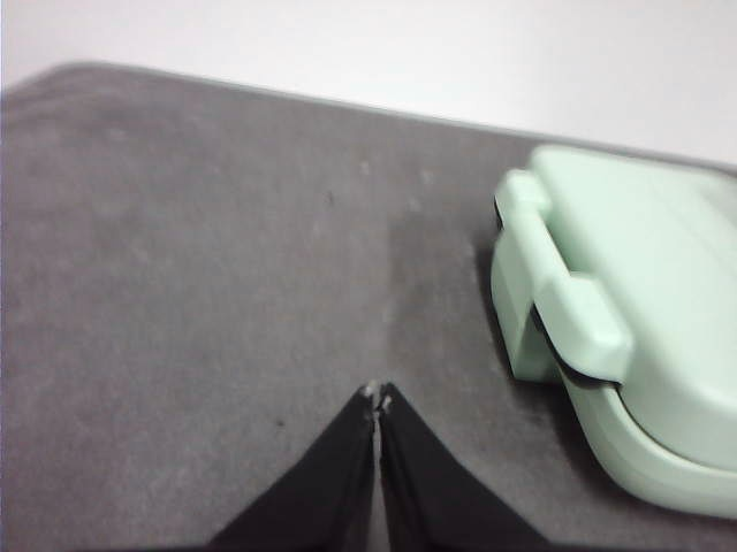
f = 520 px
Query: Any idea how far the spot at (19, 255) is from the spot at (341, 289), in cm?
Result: 19.8 centimetres
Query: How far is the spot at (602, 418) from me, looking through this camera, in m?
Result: 0.229 metres
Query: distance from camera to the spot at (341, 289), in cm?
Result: 34.7 centimetres
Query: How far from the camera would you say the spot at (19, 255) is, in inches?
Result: 12.6 inches
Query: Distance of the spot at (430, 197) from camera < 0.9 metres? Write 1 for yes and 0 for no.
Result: 1
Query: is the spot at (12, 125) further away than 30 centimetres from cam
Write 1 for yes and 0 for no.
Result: 1
